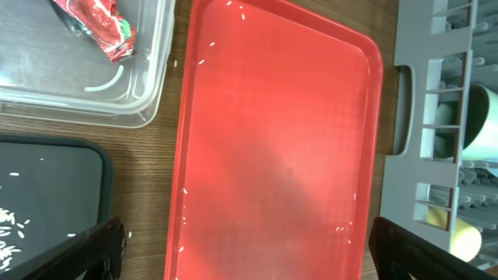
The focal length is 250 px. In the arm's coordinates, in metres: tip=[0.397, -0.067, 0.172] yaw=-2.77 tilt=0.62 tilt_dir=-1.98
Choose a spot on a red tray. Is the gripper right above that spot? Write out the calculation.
Red tray: at (282, 78)
Spot straight below the gripper: (166, 168)
Error right in the picture ≈ 0.140 m
Error up in the picture ≈ 0.106 m
Picture right, in the arm's axes = (cos(yaw), sin(yaw)) = (cos(-2.77), sin(-2.77)) = (-0.932, -0.363)
Picture up, in the arm's axes = (-sin(yaw), cos(yaw)) = (0.363, -0.932)
Move = error right × picture right + error up × picture up = 0.140 × (-0.932, -0.363) + 0.106 × (0.363, -0.932) = (-0.092, -0.150) m
Goal = tip + move = (0.397, -0.067) + (-0.092, -0.150) = (0.305, -0.217) m
Length of the move = √((-0.092)² + (-0.150)²) = 0.176 m
Lined up (within 0.02 m)? 0.176 ≥ 0.02, so no
